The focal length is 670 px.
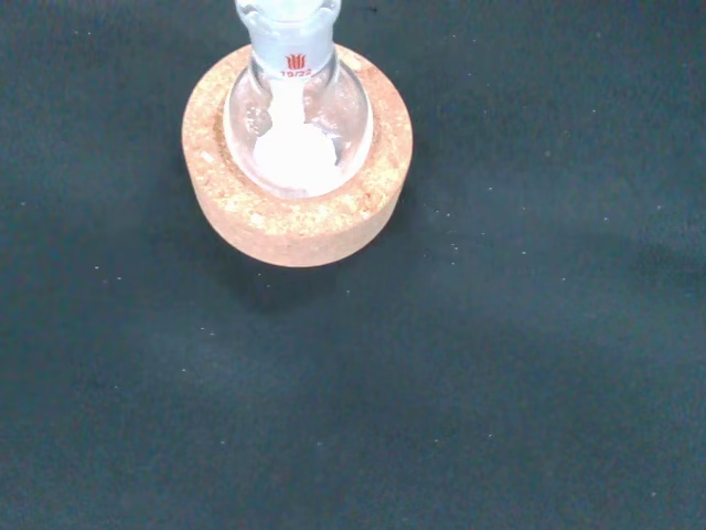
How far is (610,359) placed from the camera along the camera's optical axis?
246 mm

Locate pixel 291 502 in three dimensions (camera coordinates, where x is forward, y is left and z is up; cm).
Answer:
(21.8, 2.1, -7.6)

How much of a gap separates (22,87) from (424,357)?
0.601ft

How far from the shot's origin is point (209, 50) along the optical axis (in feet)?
0.902

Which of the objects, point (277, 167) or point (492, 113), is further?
point (492, 113)

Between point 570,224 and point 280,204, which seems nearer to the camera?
point 280,204

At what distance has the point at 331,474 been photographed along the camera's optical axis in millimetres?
222

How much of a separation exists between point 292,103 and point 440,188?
0.082 metres

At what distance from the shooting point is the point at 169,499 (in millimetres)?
214

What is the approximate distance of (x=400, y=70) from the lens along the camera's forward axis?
0.924ft

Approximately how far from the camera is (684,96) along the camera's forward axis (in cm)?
29.2

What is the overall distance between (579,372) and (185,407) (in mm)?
138

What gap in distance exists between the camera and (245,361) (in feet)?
0.760

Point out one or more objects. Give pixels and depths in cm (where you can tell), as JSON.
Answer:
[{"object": "flask", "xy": [299, 123], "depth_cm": 21.1}, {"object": "cork ring", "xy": [297, 198]}]

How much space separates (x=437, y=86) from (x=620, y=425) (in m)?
0.149

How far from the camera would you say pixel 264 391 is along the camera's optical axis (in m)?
0.229

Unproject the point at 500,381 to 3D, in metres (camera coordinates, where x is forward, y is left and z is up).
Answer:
(0.239, -0.051, -0.041)

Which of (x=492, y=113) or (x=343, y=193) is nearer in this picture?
(x=343, y=193)
